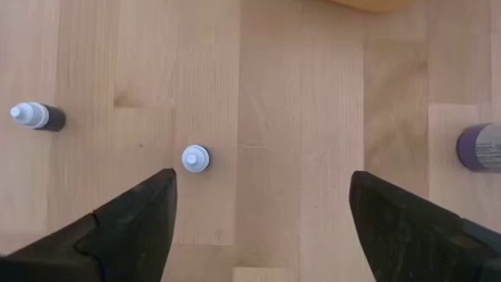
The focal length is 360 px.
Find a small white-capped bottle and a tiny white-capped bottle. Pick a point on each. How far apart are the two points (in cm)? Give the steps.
Small white-capped bottle: pixel (196, 156), depth: about 22.2 cm
Tiny white-capped bottle: pixel (34, 114), depth: about 23.1 cm
Gap in the image plane: about 11.1 cm
Depth gap = 23.1 - 22.2 = 0.9 cm
Total distance = sqrt(gap in the image plane^2 + depth gap^2) = sqrt(11.1^2 + 0.9^2) = 11.1 cm
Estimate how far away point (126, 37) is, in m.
0.272
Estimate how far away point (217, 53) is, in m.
0.269
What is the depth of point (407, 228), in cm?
7.6
